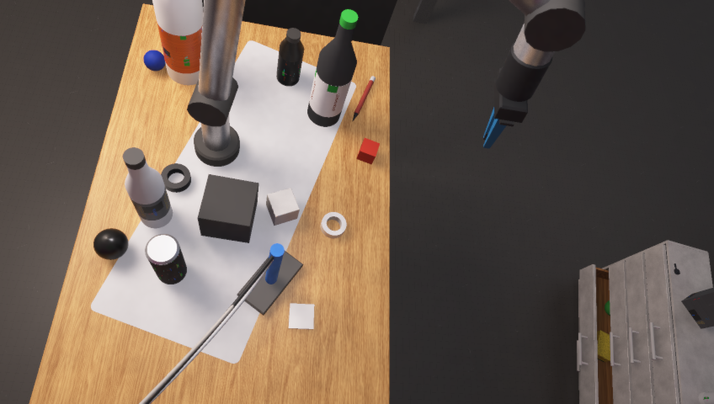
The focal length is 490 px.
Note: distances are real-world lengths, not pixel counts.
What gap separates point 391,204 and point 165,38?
127.5 centimetres

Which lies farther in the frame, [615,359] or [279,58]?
[615,359]

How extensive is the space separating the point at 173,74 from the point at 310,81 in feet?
0.988

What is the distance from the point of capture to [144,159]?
0.754 metres

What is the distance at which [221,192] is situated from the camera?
0.900 m

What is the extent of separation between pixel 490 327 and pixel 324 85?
1348 millimetres

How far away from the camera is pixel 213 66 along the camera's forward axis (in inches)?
29.77

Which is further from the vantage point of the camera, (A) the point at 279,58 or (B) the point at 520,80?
(A) the point at 279,58

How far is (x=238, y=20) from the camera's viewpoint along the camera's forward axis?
68.1 cm

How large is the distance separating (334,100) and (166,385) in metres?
0.620

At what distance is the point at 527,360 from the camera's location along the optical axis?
192.5 centimetres

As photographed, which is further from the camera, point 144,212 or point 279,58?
point 279,58

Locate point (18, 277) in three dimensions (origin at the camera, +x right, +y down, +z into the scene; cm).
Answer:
(-114.3, 25.5, 166.1)

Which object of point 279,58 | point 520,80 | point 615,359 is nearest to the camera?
point 520,80

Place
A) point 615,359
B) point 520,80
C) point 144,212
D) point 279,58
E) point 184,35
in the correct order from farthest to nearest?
point 615,359 > point 279,58 > point 184,35 > point 144,212 > point 520,80

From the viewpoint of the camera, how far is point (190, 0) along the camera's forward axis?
0.884 metres

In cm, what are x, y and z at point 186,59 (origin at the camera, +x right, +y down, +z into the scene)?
(-34.9, -29.3, 100.7)

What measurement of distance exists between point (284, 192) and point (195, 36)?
351mm

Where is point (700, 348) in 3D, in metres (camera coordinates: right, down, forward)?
(1.076, 0.461, 1.541)

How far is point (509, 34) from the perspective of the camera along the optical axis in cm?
265.1

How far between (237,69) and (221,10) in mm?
489

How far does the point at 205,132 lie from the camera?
0.942 metres

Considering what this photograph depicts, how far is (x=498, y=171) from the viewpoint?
226.6 centimetres
